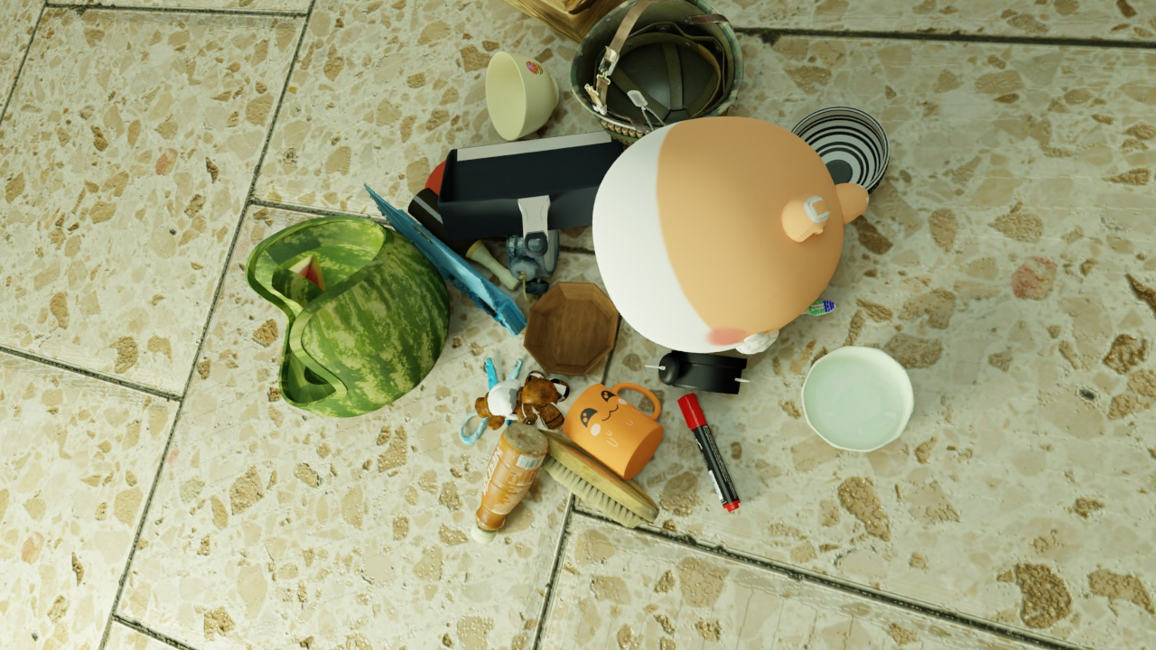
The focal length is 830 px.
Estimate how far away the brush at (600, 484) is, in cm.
100.7
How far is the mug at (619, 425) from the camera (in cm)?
100.9
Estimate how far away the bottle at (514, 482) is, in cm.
102.0
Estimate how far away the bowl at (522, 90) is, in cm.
115.3
